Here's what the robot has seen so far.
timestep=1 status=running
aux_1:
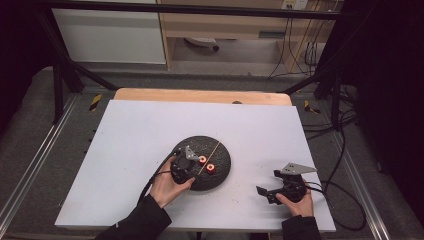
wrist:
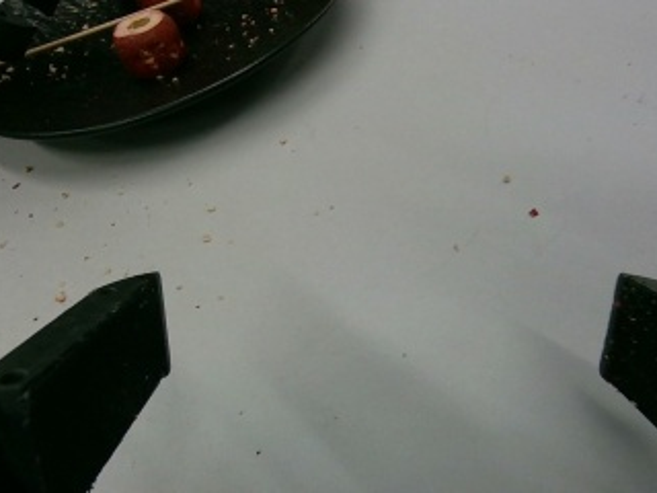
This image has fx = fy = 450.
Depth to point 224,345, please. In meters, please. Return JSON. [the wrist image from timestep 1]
{"value_m": 0.131}

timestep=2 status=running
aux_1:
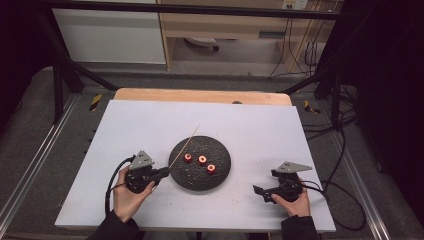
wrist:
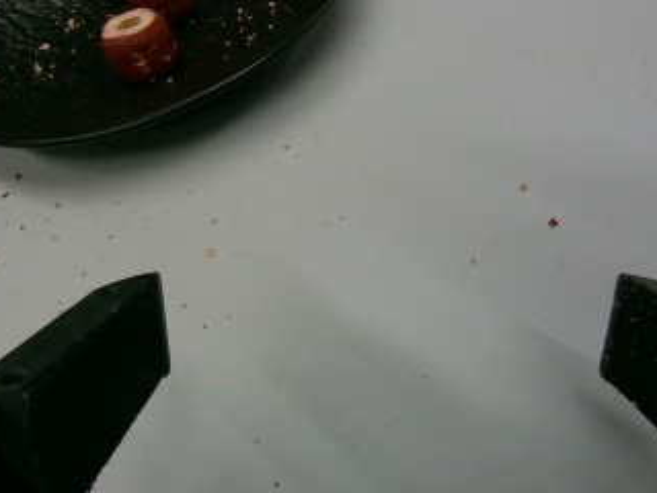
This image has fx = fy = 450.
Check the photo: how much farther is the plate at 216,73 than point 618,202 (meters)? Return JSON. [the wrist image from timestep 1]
{"value_m": 0.052}

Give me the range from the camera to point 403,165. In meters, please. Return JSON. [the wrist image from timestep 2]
{"value_m": 0.153}

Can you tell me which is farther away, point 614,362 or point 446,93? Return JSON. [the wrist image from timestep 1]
{"value": "point 446,93"}

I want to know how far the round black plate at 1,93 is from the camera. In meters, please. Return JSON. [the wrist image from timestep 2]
{"value_m": 0.203}

